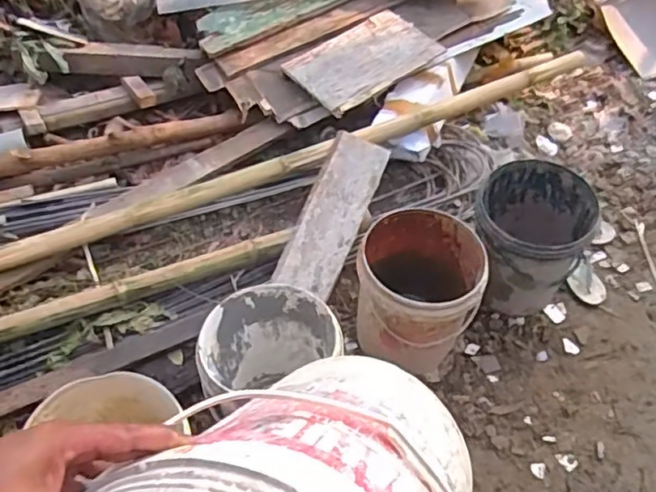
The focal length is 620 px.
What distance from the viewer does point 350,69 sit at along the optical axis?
200.6 cm

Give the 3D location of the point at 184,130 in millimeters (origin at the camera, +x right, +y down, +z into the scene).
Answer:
(-465, -374, 2001)

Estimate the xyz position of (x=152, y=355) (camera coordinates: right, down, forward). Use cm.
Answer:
(-44.6, 27.9, 157.1)

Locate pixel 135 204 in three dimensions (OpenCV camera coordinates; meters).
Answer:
(-0.536, -0.116, 1.723)

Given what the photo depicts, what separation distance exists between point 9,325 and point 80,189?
1.677 ft

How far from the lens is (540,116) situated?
230.8 cm

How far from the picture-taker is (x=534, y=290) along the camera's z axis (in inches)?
65.12

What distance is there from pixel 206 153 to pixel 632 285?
54.51 inches

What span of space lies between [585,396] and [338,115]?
107.7 cm

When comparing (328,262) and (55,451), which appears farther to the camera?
(328,262)

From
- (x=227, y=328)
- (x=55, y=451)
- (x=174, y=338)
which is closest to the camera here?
(x=55, y=451)

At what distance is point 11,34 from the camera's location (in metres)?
2.023

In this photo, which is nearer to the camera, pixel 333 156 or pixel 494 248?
pixel 494 248

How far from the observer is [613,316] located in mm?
1794

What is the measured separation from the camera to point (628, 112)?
234.0 centimetres

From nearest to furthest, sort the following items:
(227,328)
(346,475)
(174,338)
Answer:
(346,475), (227,328), (174,338)

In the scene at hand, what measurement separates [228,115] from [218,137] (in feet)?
0.276

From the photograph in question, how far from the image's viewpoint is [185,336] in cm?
159.6

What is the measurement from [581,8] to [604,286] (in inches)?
53.38

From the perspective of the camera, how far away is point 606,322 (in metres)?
1.782

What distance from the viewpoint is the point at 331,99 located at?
1928 mm

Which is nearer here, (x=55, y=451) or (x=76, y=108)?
(x=55, y=451)

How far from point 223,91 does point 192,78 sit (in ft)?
0.493
